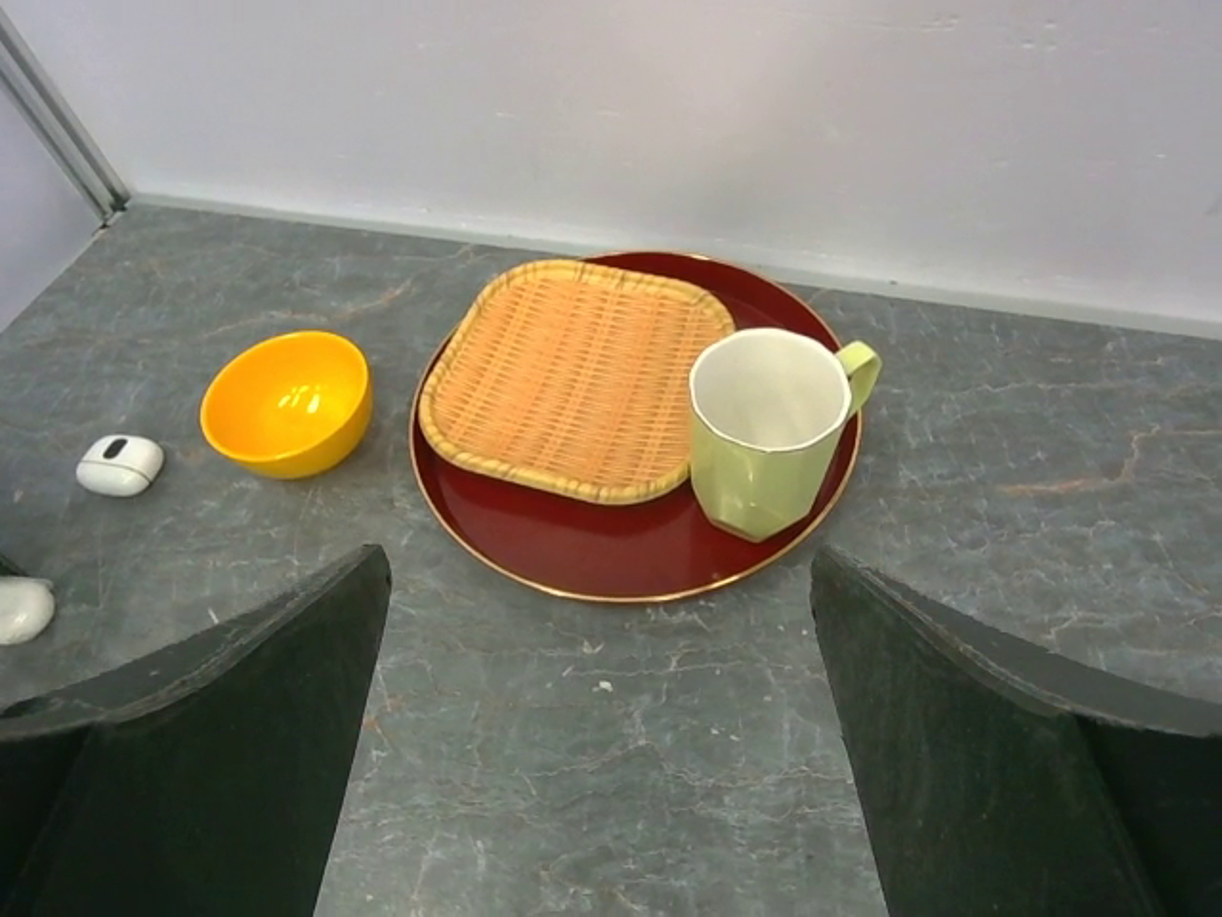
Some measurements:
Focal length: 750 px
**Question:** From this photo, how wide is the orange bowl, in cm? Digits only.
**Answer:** 11.4

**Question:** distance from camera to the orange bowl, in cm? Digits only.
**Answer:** 52.3

